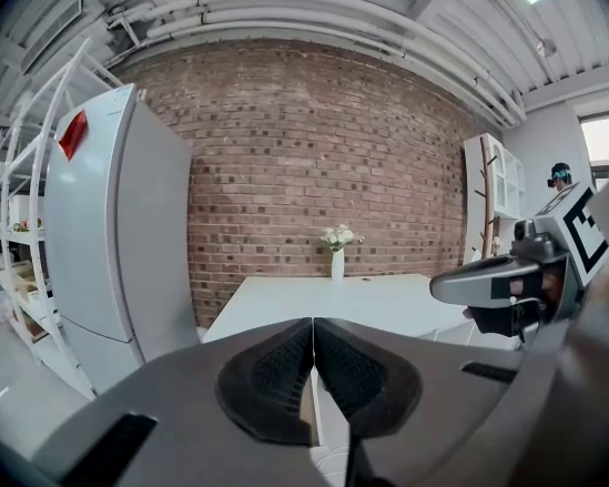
Input: I want to know how far point (x=203, y=135) is from the camera.
[a] 46.7 cm [b] 13.3 cm [c] 24.9 cm [d] 87.6 cm
Output: [d]
Input: i need the depth for the bench near (x=344, y=297)
[a] 111.8 cm [b] 78.7 cm
Output: [b]
Input: What's the camera depth reading for point (x=377, y=124)?
[a] 20.4 cm [b] 99.7 cm [c] 58.8 cm [d] 34.7 cm
Output: [b]
Input: what is distance of point (x=341, y=139) to the camera
[a] 208.6 cm [b] 98.0 cm
Output: [b]
Input: Tell me how far it is between the bench near (x=344, y=297) and point (x=203, y=135).
[a] 127.7 cm [b] 220.5 cm
Output: [a]
Input: Estimate how far from the lens point (x=389, y=277) is.
[a] 57.8 cm [b] 106.8 cm
Output: [b]
Input: Guess how far point (x=295, y=130) is from the lens.
[a] 136.4 cm [b] 93.9 cm [c] 198.1 cm [d] 287.7 cm
Output: [b]
